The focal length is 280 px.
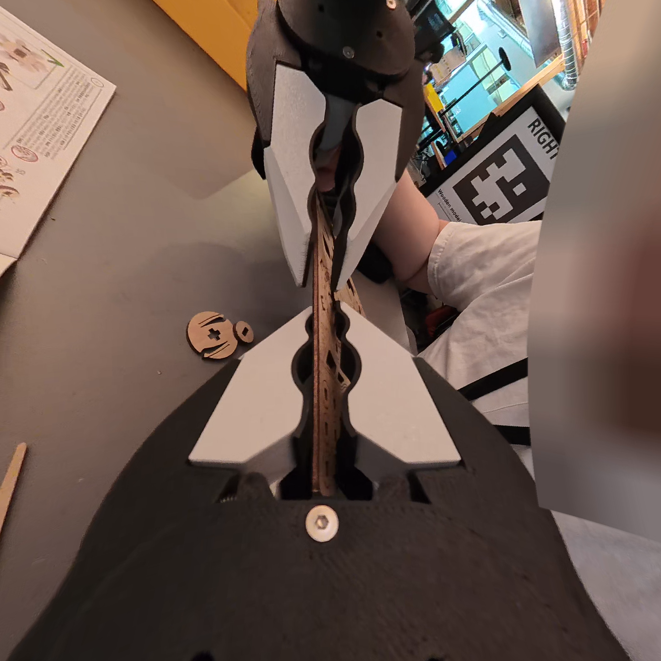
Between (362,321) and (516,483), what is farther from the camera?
(362,321)

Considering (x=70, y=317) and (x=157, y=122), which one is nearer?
(x=70, y=317)

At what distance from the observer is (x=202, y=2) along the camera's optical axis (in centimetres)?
25.8

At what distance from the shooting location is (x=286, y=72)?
130 millimetres

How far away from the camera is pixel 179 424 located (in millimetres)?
73

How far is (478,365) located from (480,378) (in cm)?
1.7

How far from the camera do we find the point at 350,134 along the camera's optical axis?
141 millimetres

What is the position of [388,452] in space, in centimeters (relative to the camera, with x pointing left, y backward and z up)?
(-1.4, -6.6, -2.9)

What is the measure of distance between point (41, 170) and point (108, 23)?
172mm

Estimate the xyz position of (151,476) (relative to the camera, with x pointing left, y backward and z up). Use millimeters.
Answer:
(40, -62, -32)

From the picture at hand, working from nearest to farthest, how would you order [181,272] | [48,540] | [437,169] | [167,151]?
1. [48,540]
2. [181,272]
3. [167,151]
4. [437,169]

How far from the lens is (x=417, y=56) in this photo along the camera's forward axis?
1.60 m

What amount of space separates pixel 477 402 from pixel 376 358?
0.27 metres

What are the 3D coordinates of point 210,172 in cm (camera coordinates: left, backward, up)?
(9.8, -22.7, 12.9)

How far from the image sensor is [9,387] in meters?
0.10

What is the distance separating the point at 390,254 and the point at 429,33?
2.03 metres

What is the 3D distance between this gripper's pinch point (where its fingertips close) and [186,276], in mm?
94

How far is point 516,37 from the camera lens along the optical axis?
4641mm

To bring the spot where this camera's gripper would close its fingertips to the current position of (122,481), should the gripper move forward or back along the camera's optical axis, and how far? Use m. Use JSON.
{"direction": "back", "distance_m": 0.092}

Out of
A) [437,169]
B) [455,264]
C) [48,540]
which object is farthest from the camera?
[437,169]

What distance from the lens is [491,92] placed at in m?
4.66

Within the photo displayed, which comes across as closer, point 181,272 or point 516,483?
point 516,483

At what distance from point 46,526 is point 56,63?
0.808 feet

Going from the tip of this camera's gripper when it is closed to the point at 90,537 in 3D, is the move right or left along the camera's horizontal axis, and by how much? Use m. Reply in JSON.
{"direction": "left", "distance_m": 0.044}

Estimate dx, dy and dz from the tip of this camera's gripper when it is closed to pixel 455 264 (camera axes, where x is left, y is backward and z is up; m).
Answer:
(-0.165, -0.211, 0.072)

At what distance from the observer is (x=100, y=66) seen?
188mm

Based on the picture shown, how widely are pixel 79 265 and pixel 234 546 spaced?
0.500 ft
